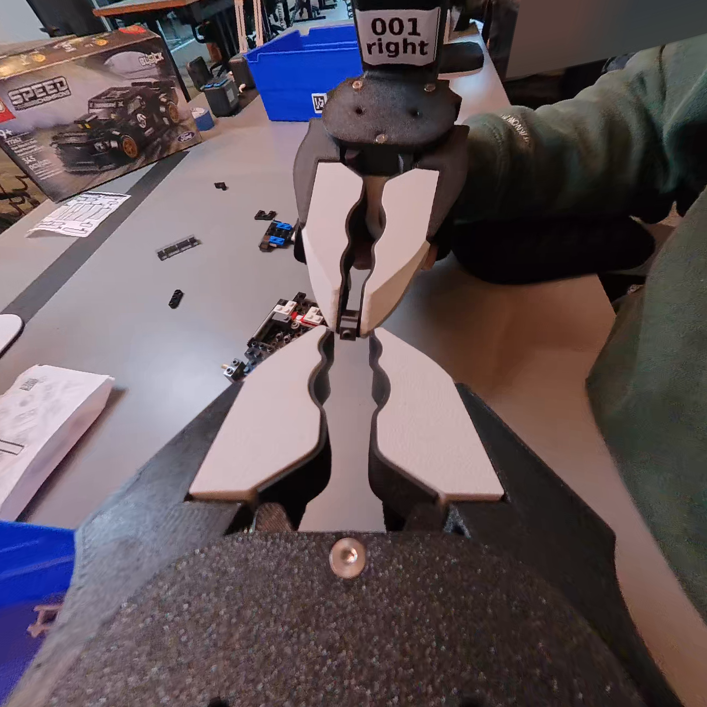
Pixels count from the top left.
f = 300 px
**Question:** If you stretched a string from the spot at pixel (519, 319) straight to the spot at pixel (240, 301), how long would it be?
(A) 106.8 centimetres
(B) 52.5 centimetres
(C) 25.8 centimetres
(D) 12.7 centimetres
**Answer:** (C) 25.8 centimetres

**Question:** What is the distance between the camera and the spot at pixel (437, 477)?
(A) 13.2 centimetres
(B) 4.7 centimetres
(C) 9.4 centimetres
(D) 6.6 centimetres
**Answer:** (D) 6.6 centimetres

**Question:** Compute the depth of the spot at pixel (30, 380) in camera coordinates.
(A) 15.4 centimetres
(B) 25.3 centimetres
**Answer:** (B) 25.3 centimetres

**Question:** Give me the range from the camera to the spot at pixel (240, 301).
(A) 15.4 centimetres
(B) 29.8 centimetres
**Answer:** (B) 29.8 centimetres

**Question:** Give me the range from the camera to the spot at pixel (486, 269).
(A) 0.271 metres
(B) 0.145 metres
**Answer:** (A) 0.271 metres

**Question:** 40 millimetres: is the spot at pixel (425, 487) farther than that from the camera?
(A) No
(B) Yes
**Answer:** (B) Yes

